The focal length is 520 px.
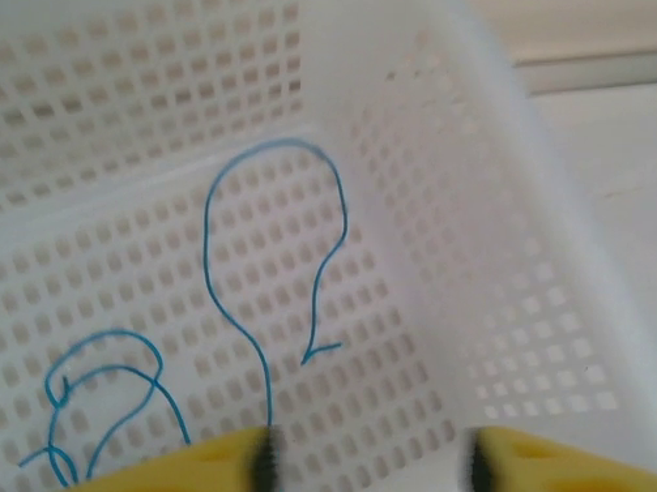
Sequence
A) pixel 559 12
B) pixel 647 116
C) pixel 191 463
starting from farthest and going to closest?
pixel 647 116, pixel 559 12, pixel 191 463

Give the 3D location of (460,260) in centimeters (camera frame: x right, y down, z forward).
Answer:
(5.9, 0.6, 22.5)

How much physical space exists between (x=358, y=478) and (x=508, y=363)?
0.092m

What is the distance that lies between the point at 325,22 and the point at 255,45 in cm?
3.2

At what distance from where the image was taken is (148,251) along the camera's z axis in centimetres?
25.0

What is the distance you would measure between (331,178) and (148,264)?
0.101m

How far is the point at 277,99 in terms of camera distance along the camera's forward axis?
254 millimetres

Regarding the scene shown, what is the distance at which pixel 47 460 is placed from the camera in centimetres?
22.4

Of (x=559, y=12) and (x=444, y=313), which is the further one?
(x=559, y=12)

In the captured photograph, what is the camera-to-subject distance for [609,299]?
17.0 centimetres

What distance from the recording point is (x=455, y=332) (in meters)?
0.243

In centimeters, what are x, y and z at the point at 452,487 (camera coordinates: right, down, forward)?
(6.1, 12.0, 24.6)

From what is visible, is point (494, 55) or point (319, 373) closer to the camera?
point (494, 55)

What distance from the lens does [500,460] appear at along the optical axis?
0.238 feet

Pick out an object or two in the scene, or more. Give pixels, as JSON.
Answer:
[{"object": "blue cables", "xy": [208, 249]}]

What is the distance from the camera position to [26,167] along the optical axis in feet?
0.744

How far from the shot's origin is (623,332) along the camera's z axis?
0.550 feet

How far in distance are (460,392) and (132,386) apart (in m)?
0.157
